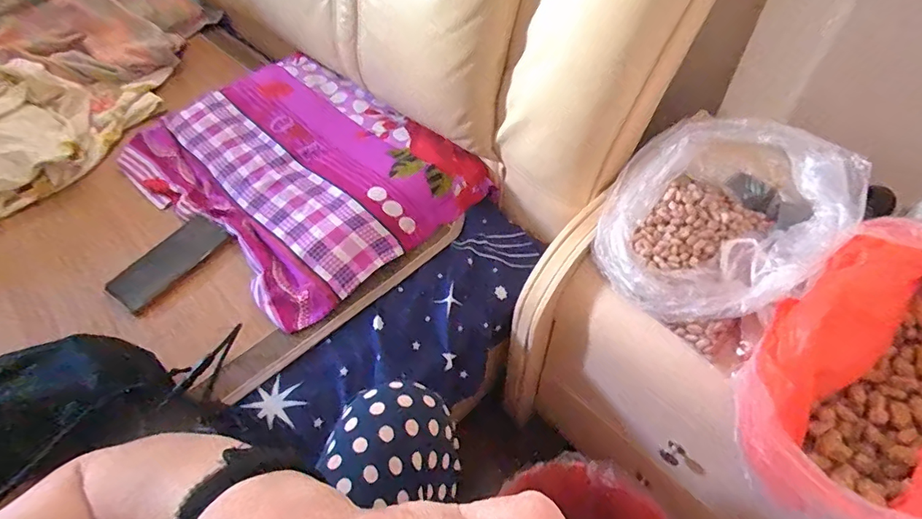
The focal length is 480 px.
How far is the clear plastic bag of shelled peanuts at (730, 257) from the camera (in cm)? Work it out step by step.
Edge pixels: (805, 130), (644, 310)
Actual size ≈ 24.3 cm
Apparent size = √((805 - 644)² + (310 - 130)²) = 241 px
Distance = focal length × actual size / apparent size = 480 × 24.3 / 241 = 48.4 cm
